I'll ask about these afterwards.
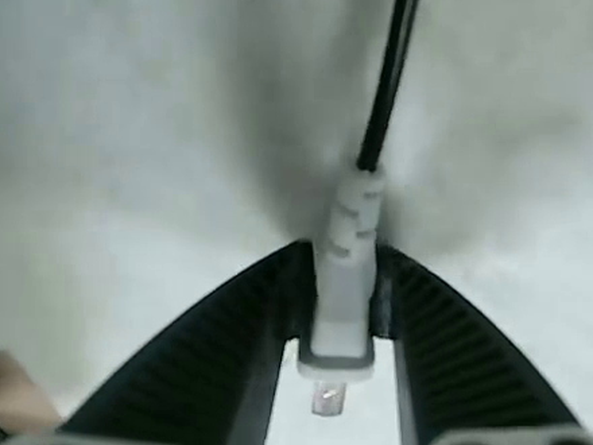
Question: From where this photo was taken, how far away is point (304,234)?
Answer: 5.0 inches

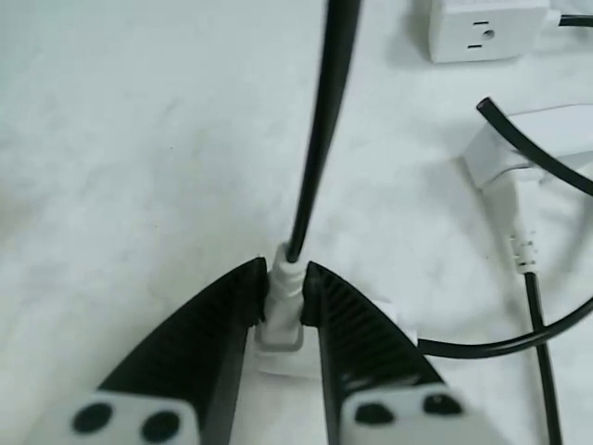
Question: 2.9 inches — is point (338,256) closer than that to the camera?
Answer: no

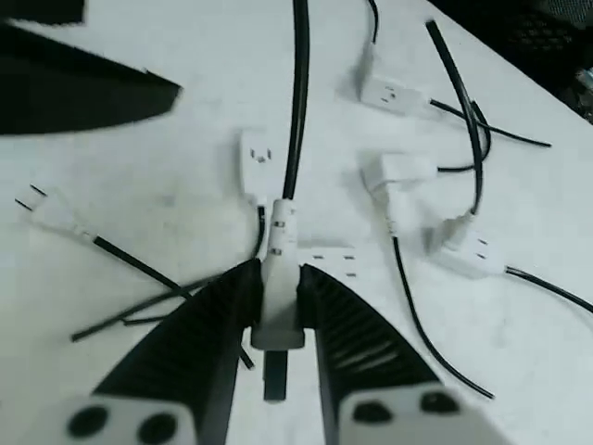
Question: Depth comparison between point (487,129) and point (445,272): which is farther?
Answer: point (487,129)

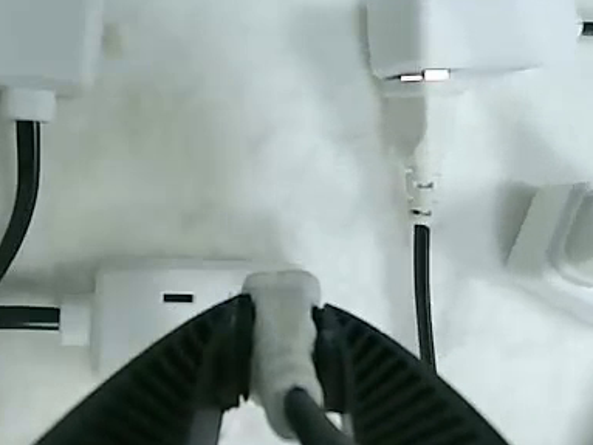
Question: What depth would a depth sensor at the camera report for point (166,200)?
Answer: 7.1 inches

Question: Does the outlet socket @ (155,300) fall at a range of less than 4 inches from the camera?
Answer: no

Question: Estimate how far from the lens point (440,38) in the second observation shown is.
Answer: 8.2 inches

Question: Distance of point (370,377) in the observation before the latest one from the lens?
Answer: 3.4 inches

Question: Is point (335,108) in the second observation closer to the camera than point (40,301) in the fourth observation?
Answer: yes

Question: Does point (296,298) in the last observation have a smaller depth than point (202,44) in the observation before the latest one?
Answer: yes

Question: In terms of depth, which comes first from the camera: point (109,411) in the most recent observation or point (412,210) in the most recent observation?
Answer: point (109,411) in the most recent observation

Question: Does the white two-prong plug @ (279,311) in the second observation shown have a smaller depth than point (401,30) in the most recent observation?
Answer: yes

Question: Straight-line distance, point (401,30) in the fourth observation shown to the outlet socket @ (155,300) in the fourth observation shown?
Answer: 3.6 inches

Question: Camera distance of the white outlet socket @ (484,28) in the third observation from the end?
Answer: 7.9 inches

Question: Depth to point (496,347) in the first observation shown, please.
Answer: 3.9 inches

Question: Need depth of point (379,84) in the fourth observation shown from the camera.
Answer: 7.7 inches

